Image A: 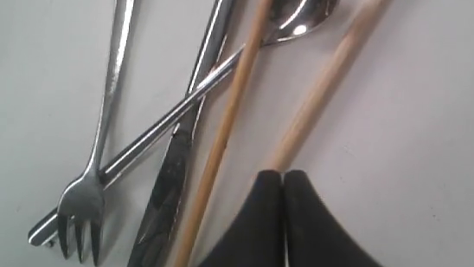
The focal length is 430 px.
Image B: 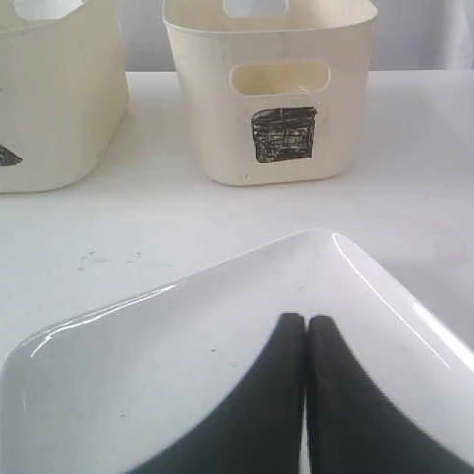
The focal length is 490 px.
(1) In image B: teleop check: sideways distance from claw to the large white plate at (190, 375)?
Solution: It comes to 2.7 inches left.
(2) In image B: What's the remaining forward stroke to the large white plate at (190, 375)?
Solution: That'd be 5.9 inches.
